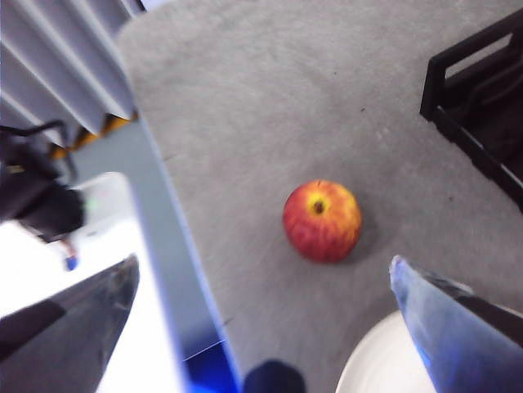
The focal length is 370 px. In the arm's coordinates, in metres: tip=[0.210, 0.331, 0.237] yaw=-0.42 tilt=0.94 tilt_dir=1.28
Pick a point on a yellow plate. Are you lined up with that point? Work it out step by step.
Yellow plate: pixel (376, 363)
Going straight down, the gripper lands at: (308, 360)
Error right in the image: about 0.056 m
Error up in the image: about -0.005 m
Image right, in the arm's axes = (cos(yaw), sin(yaw)) = (cos(-0.42), sin(-0.42)) = (0.913, -0.408)
Image up, in the arm's axes = (-sin(yaw), cos(yaw)) = (0.408, 0.913)
Move = error right * image right + error up * image up = 0.056 * (0.913, -0.408) + (-0.005) * (0.408, 0.913) = (0.049, -0.027) m
Target = tip + move = (0.210, 0.331) + (0.049, -0.027) = (0.259, 0.304) m
Distance to move = sqrt(0.049^2 + (-0.027)^2) = 0.056 m
Lined up (within 0.02 m)? 0.056 >= 0.02, so no
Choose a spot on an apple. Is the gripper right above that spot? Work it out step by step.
Apple: pixel (323, 219)
Going straight down, the gripper lands at: (308, 360)
Error right in the image: about 0.022 m
Error up in the image: about 0.100 m
Image right, in the arm's axes = (cos(yaw), sin(yaw)) = (cos(-0.42), sin(-0.42)) = (0.913, -0.408)
Image up, in the arm's axes = (-sin(yaw), cos(yaw)) = (0.408, 0.913)
Move = error right * image right + error up * image up = 0.022 * (0.913, -0.408) + 0.100 * (0.408, 0.913) = (0.061, 0.082) m
Target = tip + move = (0.210, 0.331) + (0.061, 0.082) = (0.271, 0.413) m
Distance to move = sqrt(0.061^2 + 0.082^2) = 0.102 m
Lined up (within 0.02 m)? 0.102 >= 0.02, so no
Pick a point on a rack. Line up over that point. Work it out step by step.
Rack: pixel (482, 123)
Going straight down, the gripper lands at: (308, 360)
Error right in the image: about 0.190 m
Error up in the image: about 0.214 m
Image right, in the arm's axes = (cos(yaw), sin(yaw)) = (cos(-0.42), sin(-0.42)) = (0.913, -0.408)
Image up, in the arm's axes = (-sin(yaw), cos(yaw)) = (0.408, 0.913)
Move = error right * image right + error up * image up = 0.190 * (0.913, -0.408) + 0.214 * (0.408, 0.913) = (0.261, 0.118) m
Target = tip + move = (0.210, 0.331) + (0.261, 0.118) = (0.471, 0.449) m
Distance to move = sqrt(0.261^2 + 0.118^2) = 0.286 m
Lined up to begin with (within 0.02 m)? 0.286 >= 0.02, so no
